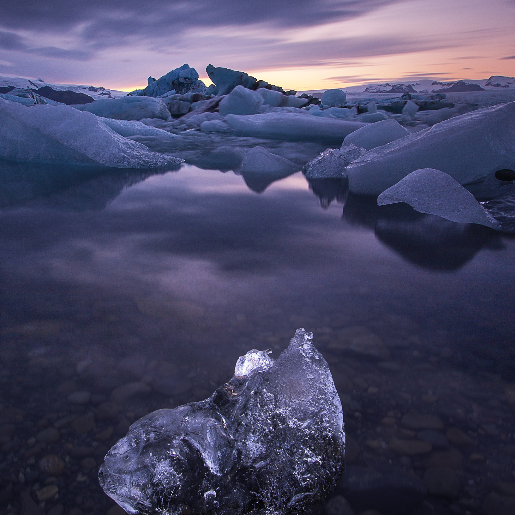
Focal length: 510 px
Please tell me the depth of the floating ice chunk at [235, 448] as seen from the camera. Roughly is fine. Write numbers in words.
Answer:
eighty centimetres
